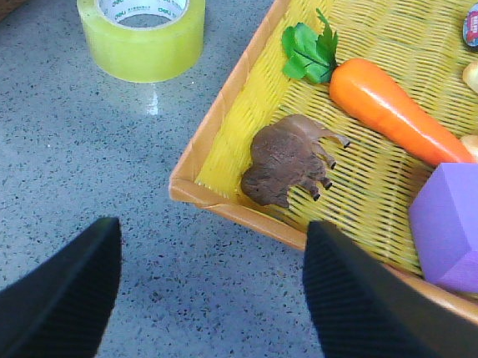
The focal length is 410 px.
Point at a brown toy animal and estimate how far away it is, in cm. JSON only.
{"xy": [287, 159], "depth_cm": 27.8}
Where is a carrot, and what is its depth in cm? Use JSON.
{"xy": [391, 115], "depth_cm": 31.4}
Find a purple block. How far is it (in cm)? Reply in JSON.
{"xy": [450, 224], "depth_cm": 23.5}
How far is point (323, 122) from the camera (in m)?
0.338
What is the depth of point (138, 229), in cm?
29.4
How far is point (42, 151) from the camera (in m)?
0.322
